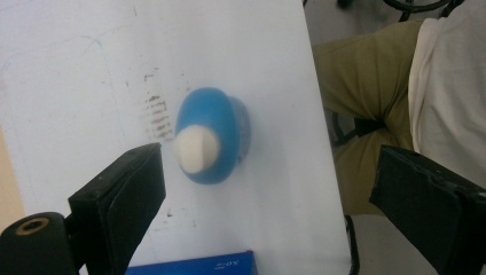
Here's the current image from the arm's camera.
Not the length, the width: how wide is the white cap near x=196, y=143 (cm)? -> It's about 3.2 cm across.
